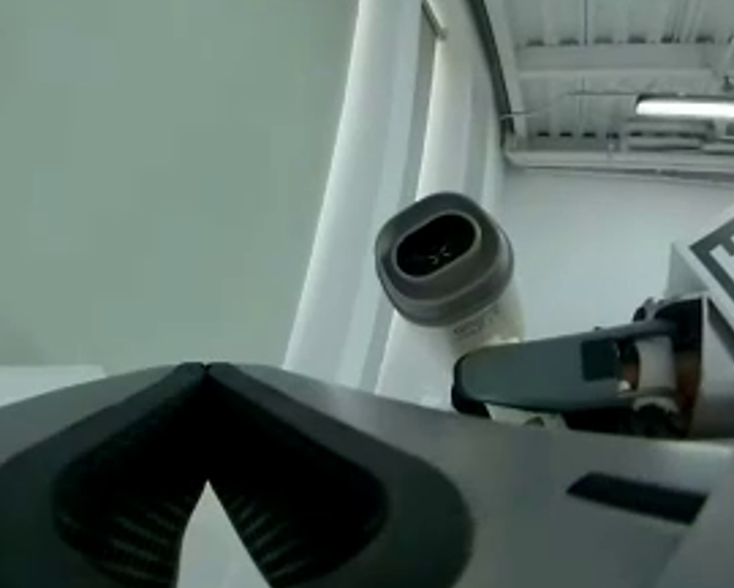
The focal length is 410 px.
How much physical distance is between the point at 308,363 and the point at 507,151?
3.07 meters

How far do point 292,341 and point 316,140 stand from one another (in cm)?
59.6

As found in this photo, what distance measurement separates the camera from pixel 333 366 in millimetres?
1233

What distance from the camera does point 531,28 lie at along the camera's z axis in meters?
2.37

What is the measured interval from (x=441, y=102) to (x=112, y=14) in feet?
6.25

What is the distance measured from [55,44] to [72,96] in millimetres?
87

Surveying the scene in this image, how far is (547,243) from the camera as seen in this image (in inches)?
149.11

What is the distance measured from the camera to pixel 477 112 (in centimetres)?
260.0

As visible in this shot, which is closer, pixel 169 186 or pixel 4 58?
pixel 4 58

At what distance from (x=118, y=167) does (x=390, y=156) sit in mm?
868

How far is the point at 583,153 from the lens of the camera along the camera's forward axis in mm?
3487

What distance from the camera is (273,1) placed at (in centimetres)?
82.9

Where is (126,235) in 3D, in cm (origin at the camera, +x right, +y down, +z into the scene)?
(-40.7, -8.5, 62.4)

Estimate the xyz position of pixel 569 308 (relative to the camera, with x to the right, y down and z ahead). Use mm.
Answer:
(1743, 182, 3773)

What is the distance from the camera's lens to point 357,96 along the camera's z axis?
1.23 metres

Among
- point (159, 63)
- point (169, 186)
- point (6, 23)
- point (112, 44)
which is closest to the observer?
point (6, 23)

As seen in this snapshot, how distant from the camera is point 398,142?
130.3 centimetres

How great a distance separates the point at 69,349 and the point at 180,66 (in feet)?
1.85

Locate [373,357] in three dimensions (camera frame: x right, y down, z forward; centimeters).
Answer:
(3.4, 29.1, 201.2)

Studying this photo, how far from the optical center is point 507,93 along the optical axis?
9.602 ft

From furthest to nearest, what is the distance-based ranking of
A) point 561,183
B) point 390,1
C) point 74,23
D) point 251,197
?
point 561,183
point 390,1
point 251,197
point 74,23

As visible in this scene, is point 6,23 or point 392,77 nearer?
point 6,23

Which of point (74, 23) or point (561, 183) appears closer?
point (74, 23)
